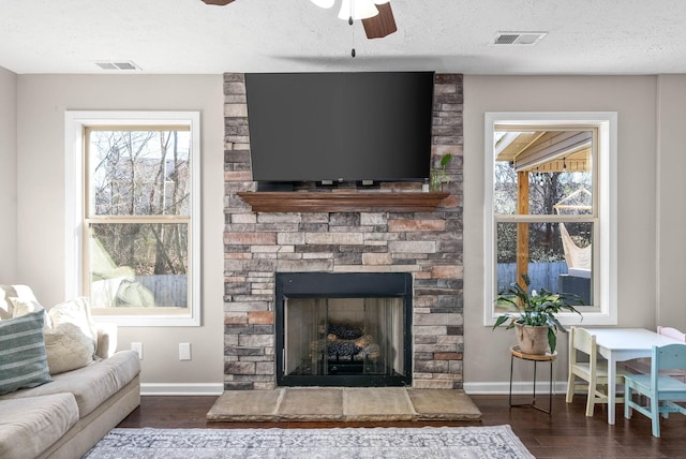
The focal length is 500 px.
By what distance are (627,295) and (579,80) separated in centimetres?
175

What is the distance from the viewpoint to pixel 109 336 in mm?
3541

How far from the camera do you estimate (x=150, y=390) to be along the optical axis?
3.94 metres

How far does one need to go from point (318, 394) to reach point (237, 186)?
5.65ft

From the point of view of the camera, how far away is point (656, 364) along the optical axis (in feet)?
10.3

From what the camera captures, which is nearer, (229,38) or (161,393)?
(229,38)

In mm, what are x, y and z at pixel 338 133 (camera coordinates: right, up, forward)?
(-36, 721, 3738)

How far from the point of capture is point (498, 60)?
11.8 feet

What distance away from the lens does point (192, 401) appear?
150 inches

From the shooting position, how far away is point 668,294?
3.93 m

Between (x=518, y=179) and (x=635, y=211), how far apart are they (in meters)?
0.93

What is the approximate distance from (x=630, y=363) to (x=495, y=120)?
7.22 ft

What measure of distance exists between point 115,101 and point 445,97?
2.61 meters

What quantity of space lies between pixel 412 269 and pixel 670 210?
209 cm

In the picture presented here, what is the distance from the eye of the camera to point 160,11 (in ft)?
9.18

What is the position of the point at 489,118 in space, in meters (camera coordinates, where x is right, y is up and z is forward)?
(1.16, 0.88, 3.93)

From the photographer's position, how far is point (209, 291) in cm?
396

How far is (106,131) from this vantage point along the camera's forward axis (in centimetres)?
409

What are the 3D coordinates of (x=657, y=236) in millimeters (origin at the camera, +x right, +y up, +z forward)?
(2492, -55, 3941)

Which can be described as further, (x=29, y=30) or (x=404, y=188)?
(x=404, y=188)

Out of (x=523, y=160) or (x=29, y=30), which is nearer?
(x=29, y=30)
